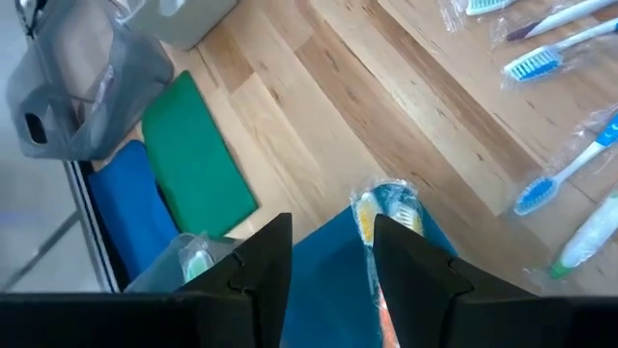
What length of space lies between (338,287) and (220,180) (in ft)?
0.547

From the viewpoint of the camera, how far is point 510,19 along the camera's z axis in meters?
0.236

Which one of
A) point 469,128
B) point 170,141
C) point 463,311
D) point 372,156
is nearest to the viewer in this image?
point 463,311

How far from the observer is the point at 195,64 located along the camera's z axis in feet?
1.242

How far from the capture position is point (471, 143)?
238 millimetres

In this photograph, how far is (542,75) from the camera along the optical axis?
222 mm

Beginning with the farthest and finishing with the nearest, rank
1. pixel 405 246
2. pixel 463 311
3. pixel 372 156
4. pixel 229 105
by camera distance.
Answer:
1. pixel 229 105
2. pixel 372 156
3. pixel 405 246
4. pixel 463 311

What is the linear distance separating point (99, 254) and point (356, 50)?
0.386m

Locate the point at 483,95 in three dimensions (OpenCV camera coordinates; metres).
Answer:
(0.132, -0.063, 0.238)

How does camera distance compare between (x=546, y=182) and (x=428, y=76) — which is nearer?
(x=546, y=182)

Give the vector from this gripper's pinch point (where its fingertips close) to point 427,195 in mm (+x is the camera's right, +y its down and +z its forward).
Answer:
(82, -4, 138)

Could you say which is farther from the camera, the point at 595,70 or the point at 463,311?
the point at 595,70

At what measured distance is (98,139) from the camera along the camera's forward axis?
0.409 m

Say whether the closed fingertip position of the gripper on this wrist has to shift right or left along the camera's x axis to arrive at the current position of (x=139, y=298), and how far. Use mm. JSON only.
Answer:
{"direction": "left", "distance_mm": 29}

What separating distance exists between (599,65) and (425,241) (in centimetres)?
22.6

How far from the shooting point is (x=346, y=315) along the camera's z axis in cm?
25.9

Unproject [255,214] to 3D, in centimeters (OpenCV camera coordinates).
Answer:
(-5.6, 3.7, 31.5)

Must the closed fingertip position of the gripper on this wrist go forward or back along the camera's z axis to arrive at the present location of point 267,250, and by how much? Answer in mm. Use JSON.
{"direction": "back", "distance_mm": 33}

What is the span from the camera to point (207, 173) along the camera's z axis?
1.134 ft

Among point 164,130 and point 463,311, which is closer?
point 463,311

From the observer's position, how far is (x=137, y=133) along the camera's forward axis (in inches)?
16.07

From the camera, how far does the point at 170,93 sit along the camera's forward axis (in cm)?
38.9

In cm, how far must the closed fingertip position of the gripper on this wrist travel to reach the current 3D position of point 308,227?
18.1

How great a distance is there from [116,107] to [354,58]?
0.989ft

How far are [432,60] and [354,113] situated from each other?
0.251 ft

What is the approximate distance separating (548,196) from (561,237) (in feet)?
0.091

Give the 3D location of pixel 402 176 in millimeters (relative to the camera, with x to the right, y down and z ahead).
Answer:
(75, 0, 257)
